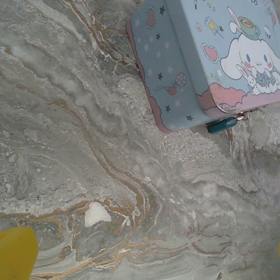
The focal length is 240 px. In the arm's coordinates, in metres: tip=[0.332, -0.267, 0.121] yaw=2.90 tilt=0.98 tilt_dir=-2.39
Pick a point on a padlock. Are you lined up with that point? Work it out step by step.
Padlock: pixel (222, 125)
Going straight down, the gripper lands at: (61, 233)
Error right in the image ≈ 0.160 m
Error up in the image ≈ 0.117 m
Image right, in the arm's axes = (cos(yaw), sin(yaw)) = (cos(2.90), sin(2.90)) = (-0.971, 0.239)
Image up, in the arm's axes = (-sin(yaw), cos(yaw)) = (-0.239, -0.971)
Move = error right × image right + error up × image up = 0.160 × (-0.971, 0.239) + 0.117 × (-0.239, -0.971) = (-0.183, -0.075) m
New position = tip + move = (0.332, -0.267) + (-0.183, -0.075) = (0.149, -0.342) m
Distance to move = √((-0.183)² + (-0.075)²) = 0.198 m
Lined up (within 0.02 m)? 0.198 ≥ 0.02, so no
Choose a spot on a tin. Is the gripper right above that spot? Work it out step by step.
Tin: pixel (213, 56)
Going straight down, the gripper lands at: (61, 233)
Error right in the image ≈ 0.076 m
Error up in the image ≈ 0.135 m
Image right, in the arm's axes = (cos(yaw), sin(yaw)) = (cos(2.90), sin(2.90)) = (-0.971, 0.239)
Image up, in the arm's axes = (-sin(yaw), cos(yaw)) = (-0.239, -0.971)
Move = error right × image right + error up × image up = 0.076 × (-0.971, 0.239) + 0.135 × (-0.239, -0.971) = (-0.106, -0.113) m
New position = tip + move = (0.332, -0.267) + (-0.106, -0.113) = (0.226, -0.380) m
Distance to move = √((-0.106)² + (-0.113)²) = 0.155 m
Lined up (within 0.02 m)? 0.155 ≥ 0.02, so no
